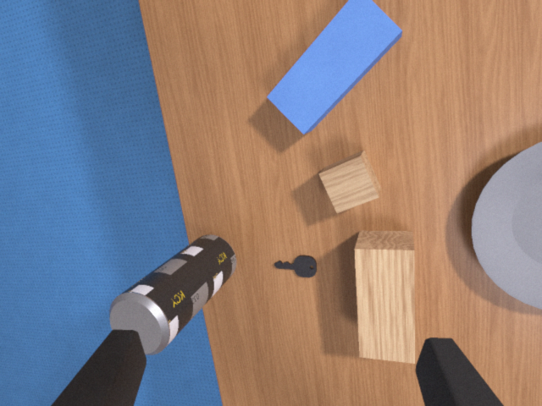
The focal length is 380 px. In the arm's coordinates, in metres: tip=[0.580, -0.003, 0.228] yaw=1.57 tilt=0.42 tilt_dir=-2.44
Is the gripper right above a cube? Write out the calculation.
Cube: pixel (351, 182)
Where the gripper would land: (356, 185)
Offset right in the image ≈ -0.005 m
Offset up in the image ≈ 0.002 m
Image right, in the arm's axes = (cos(yaw), sin(yaw)) = (cos(1.57), sin(1.57)) = (0.001, 1.000)
Image up, in the arm's axes = (-sin(yaw), cos(yaw)) = (-1.000, 0.001)
Move = offset right · image right + offset up · image up = -0.005 · (0.001, 1.000) + 0.002 · (-1.000, 0.001) = (-0.002, -0.005) m
Target = tip + move = (0.580, -0.003) + (-0.002, -0.005) = (0.578, -0.008) m
Length of the move = √((-0.002)² + (-0.005)²) = 0.005 m
Lined up (within 0.02 m)? 0.005 < 0.02, so yes
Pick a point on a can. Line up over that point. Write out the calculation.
Can: pixel (174, 293)
Where the gripper would land: (356, 185)
Offset right in the image ≈ -0.126 m
Offset up in the image ≈ -0.079 m
Image right, in the arm's axes = (cos(yaw), sin(yaw)) = (cos(1.57), sin(1.57)) = (0.001, 1.000)
Image up, in the arm's axes = (-sin(yaw), cos(yaw)) = (-1.000, 0.001)
Move = offset right · image right + offset up · image up = -0.126 · (0.001, 1.000) + (-0.079) · (-1.000, 0.001) = (0.079, -0.126) m
Target = tip + move = (0.580, -0.003) + (0.079, -0.126) = (0.659, -0.129) m
Length of the move = √(0.079² + (-0.126)²) = 0.149 m
Lined up already (within 0.02 m)? 0.149 ≥ 0.02, so no
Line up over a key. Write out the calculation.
Key: pixel (300, 266)
Where the gripper would land: (356, 185)
Offset right in the image ≈ -0.052 m
Offset up in the image ≈ -0.092 m
Image right, in the arm's axes = (cos(yaw), sin(yaw)) = (cos(1.57), sin(1.57)) = (0.001, 1.000)
Image up, in the arm's axes = (-sin(yaw), cos(yaw)) = (-1.000, 0.001)
Move = offset right · image right + offset up · image up = -0.052 · (0.001, 1.000) + (-0.092) · (-1.000, 0.001) = (0.092, -0.052) m
Target = tip + move = (0.580, -0.003) + (0.092, -0.052) = (0.672, -0.055) m
Length of the move = √(0.092² + (-0.052)²) = 0.106 m
Lined up already (within 0.02 m)? 0.106 ≥ 0.02, so no
